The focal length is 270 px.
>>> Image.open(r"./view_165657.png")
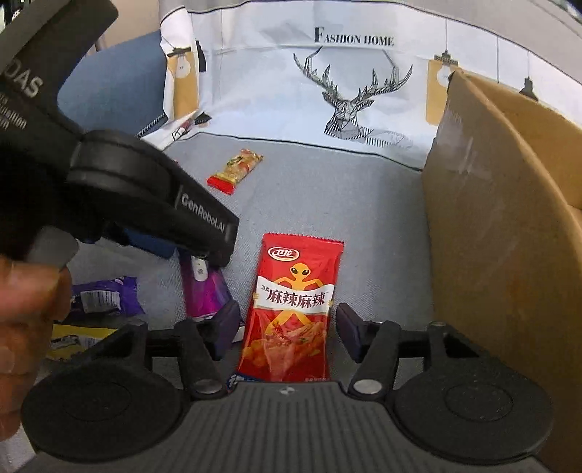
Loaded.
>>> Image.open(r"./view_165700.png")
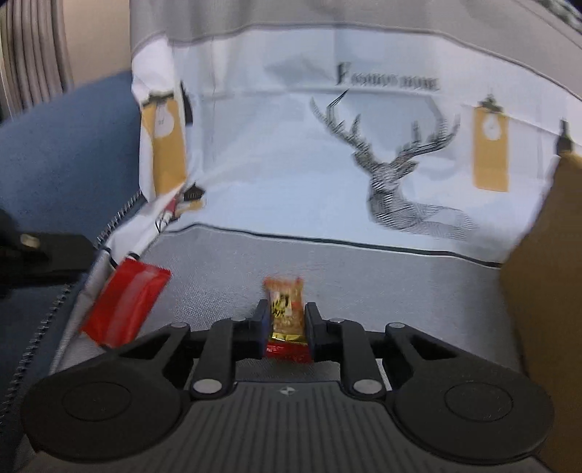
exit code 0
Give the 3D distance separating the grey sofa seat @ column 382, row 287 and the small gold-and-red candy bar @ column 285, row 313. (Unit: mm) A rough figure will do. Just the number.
92
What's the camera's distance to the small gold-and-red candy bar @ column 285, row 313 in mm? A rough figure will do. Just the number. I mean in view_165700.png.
144
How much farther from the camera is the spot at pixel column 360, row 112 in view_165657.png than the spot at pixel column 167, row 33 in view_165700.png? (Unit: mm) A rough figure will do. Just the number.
112
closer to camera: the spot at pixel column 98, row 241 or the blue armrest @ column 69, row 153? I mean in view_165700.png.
blue armrest @ column 69, row 153
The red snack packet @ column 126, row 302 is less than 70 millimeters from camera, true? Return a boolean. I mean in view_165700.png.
false
